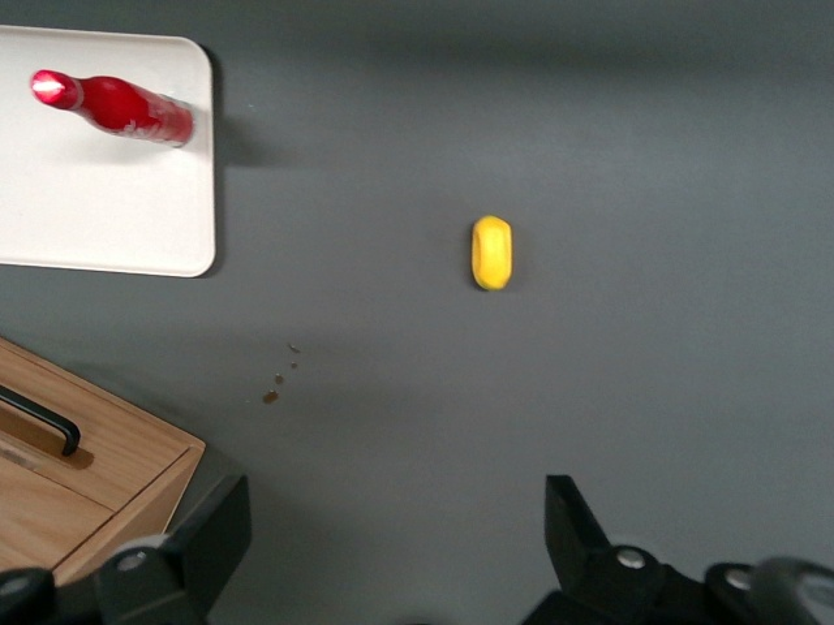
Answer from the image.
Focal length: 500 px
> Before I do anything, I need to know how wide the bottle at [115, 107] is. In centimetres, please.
Approximately 5.1 centimetres
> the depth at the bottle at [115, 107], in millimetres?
Approximately 448 millimetres
